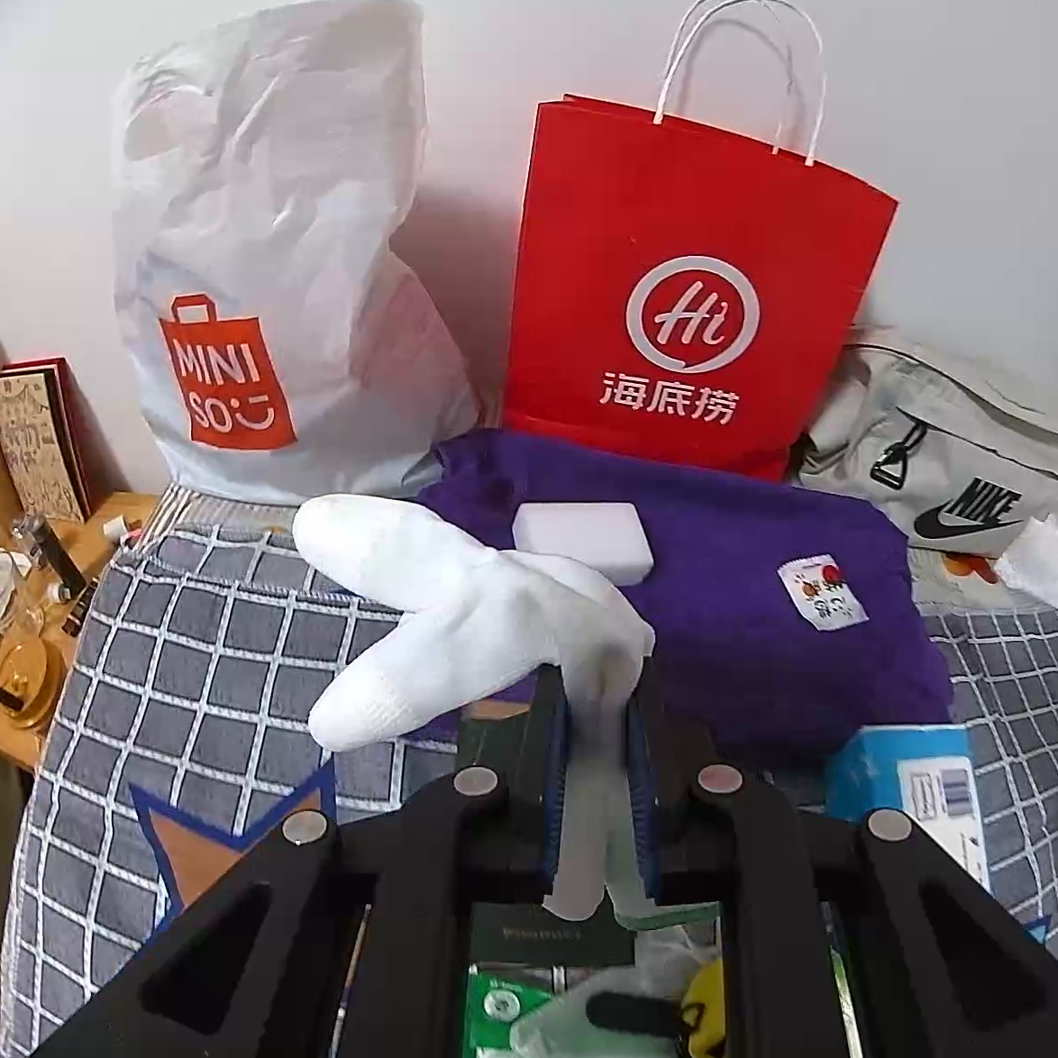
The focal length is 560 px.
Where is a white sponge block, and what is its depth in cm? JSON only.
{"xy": [584, 539], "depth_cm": 34.5}
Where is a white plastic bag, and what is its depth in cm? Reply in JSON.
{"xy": [278, 269], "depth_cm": 21.2}
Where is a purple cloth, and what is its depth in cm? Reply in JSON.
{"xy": [764, 620], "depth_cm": 37.4}
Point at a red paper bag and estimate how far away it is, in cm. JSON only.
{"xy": [692, 287], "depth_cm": 31.4}
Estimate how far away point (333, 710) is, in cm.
10.6
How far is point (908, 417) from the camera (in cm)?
39.5
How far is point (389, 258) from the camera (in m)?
0.256
